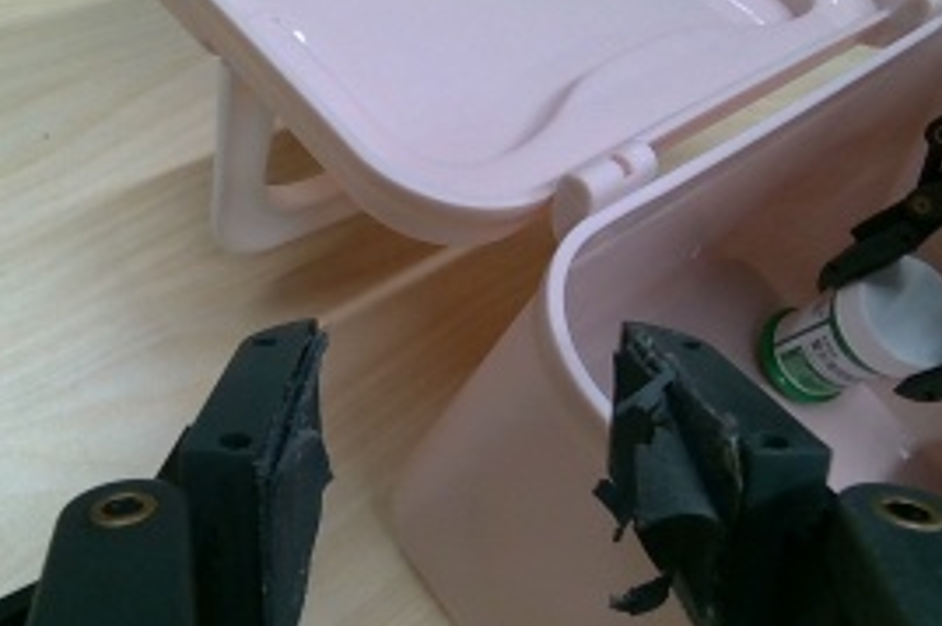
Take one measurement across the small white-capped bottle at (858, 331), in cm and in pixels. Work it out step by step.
Actual size ≈ 3.0 cm
Edges: (841, 292), (878, 375)
Size in the image = √((878 - 841)² + (375 - 292)²) = 91 px
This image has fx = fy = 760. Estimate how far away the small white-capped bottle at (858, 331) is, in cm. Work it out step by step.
Distance = focal length · actual size / size in the image = 760 · 3.0 / 91 = 25.1 cm
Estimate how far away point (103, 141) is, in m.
0.27
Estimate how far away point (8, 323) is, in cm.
22.9
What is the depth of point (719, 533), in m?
0.08
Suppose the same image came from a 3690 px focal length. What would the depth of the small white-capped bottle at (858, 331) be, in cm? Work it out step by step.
Distance = focal length · actual size / size in the image = 3690 · 3.0 / 91 = 121.6 cm
